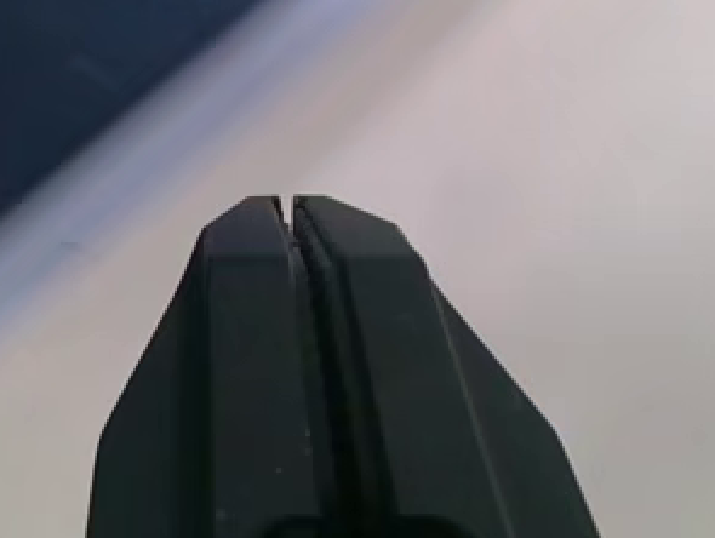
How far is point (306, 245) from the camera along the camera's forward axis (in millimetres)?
84

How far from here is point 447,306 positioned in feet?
0.26

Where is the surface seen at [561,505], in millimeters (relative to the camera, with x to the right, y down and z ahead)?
(13, 15, 67)

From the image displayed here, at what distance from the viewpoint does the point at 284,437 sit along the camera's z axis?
6.4 cm

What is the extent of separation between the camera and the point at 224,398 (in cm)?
6.6

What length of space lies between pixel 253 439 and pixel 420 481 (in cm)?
1.1

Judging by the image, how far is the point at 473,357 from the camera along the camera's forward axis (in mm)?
75

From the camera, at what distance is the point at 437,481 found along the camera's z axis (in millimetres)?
64

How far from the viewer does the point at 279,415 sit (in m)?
0.07

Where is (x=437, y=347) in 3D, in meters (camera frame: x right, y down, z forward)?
(0.006, 0.006, 0.072)

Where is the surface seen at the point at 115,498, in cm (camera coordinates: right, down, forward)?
(-1.6, 1.5, 6.3)

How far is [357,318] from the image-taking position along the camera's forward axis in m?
0.07

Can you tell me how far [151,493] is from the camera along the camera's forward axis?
63 millimetres
